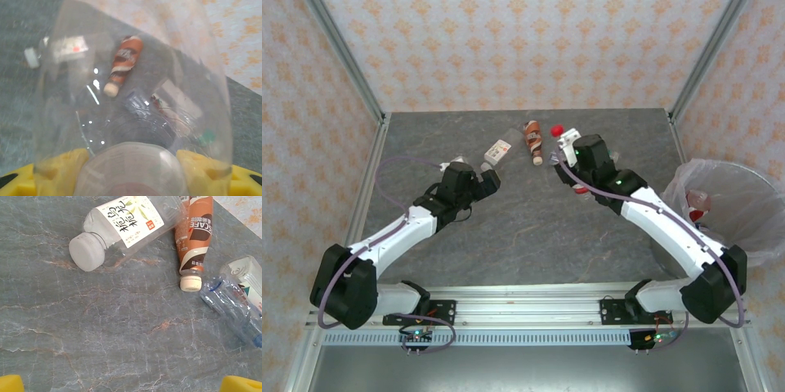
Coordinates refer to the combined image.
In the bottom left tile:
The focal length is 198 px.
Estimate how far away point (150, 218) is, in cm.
25.2
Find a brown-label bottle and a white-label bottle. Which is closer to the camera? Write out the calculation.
Brown-label bottle: at (194, 235), depth ≈ 30.5 cm
White-label bottle: at (121, 228), depth ≈ 22.4 cm
Compare the depths: 22.4 < 30.5
Answer: white-label bottle
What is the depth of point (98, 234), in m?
0.219
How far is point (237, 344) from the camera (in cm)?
38.0
